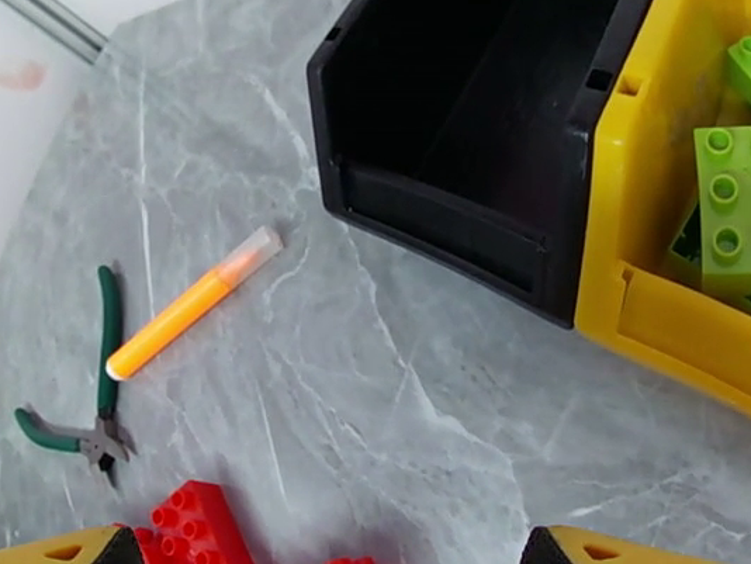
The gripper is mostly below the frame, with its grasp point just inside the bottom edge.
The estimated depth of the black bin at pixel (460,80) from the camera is twenty-seven centimetres.
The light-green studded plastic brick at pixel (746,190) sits thirteen centimetres from the camera.
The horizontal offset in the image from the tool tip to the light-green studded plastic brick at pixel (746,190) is twelve centimetres to the right.
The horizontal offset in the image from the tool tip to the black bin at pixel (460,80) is six centimetres to the right.
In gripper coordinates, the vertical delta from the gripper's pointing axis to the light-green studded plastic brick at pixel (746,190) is four centimetres up.
